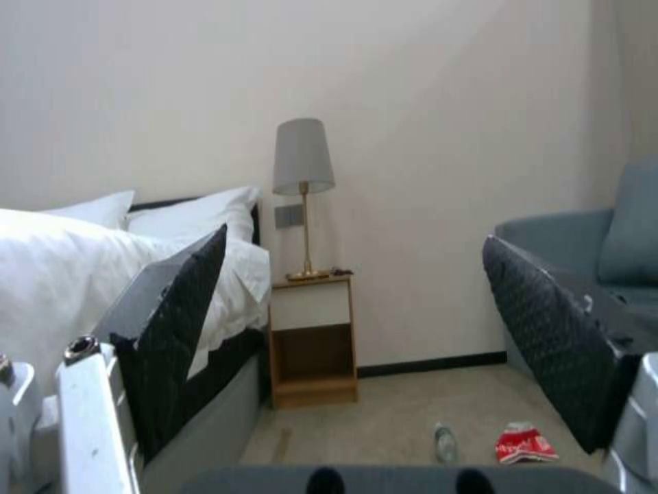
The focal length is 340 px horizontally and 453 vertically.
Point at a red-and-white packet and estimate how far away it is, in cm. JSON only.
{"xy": [525, 442], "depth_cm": 99.3}
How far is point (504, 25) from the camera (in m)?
1.926
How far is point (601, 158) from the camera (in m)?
1.850
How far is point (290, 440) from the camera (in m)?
1.256
